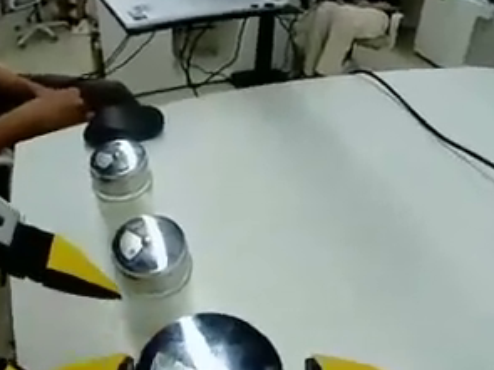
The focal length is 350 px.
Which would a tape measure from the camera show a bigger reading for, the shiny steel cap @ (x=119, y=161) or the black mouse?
The black mouse.
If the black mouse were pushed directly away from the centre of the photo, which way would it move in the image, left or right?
Left.
